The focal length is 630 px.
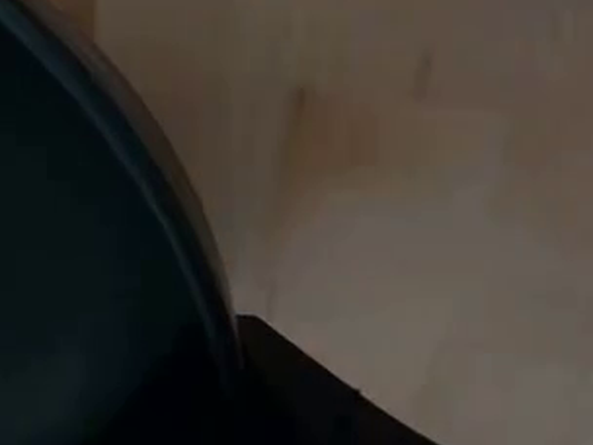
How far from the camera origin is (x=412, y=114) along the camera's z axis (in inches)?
5.64

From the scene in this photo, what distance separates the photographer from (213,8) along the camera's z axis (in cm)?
13.7

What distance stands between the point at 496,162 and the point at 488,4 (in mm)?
33

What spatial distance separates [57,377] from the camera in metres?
0.12

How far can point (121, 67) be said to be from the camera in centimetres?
14.3

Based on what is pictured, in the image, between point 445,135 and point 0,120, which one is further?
point 445,135

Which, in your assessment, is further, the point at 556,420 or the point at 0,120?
the point at 556,420

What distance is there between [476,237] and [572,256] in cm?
2.1

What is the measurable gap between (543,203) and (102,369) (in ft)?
0.33

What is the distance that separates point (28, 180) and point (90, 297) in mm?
25

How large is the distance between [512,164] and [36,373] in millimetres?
110

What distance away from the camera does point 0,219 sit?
112mm

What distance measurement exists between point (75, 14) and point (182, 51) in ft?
0.09

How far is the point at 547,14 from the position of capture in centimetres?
13.4

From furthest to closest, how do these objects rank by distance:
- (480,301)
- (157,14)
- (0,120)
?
(480,301)
(157,14)
(0,120)

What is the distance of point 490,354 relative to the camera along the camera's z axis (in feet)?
0.54

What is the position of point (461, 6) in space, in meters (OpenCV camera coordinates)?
(0.032, -0.043, 0.134)

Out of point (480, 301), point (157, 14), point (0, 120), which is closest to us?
point (0, 120)

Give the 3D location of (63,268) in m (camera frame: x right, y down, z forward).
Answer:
(-0.044, 0.009, 0.114)

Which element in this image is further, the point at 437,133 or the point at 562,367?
the point at 562,367

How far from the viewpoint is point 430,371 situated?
6.63 inches

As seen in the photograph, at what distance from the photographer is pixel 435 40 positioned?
137 millimetres

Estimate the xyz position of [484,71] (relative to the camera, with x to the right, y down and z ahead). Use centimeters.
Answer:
(3.7, -3.1, 13.9)
